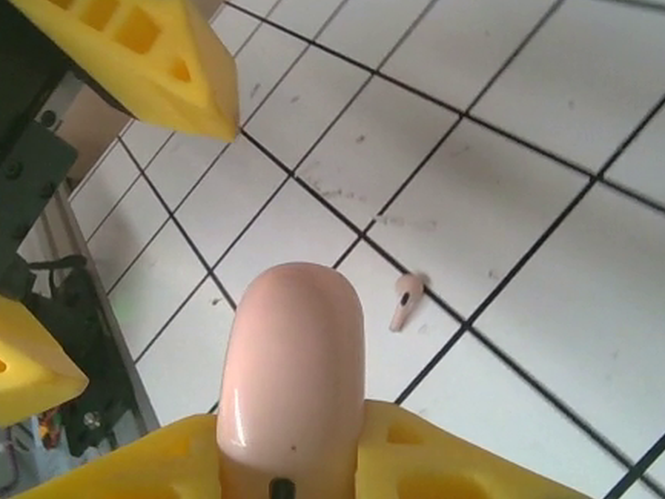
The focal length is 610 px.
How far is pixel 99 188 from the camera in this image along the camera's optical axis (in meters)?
0.662

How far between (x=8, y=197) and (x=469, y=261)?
0.242m

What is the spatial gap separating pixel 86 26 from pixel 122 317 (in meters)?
0.420

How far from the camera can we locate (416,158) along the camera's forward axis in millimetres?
399

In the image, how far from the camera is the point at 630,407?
268 mm

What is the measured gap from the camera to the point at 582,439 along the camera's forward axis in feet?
0.896

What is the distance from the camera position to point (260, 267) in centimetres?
44.2

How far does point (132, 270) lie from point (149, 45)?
1.418ft

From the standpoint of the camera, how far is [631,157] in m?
0.315

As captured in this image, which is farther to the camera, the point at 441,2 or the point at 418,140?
the point at 441,2

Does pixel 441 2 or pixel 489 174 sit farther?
pixel 441 2

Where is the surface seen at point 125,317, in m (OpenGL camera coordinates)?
(-0.181, -0.059, -0.517)

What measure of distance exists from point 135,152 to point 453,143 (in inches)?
15.40

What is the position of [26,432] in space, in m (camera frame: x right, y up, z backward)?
(-0.277, -0.166, -0.529)

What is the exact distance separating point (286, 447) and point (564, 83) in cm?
33.6

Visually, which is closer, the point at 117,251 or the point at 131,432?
the point at 131,432

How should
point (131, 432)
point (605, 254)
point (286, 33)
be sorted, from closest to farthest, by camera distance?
point (605, 254)
point (131, 432)
point (286, 33)

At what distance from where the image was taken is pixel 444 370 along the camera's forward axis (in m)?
0.324

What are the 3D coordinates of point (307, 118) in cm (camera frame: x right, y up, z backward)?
(-2.0, 10.5, -48.7)

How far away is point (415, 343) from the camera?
341 millimetres

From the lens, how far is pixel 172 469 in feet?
0.236

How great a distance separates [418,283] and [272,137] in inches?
8.53

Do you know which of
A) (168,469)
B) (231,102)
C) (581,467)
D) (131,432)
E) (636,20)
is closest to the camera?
(168,469)
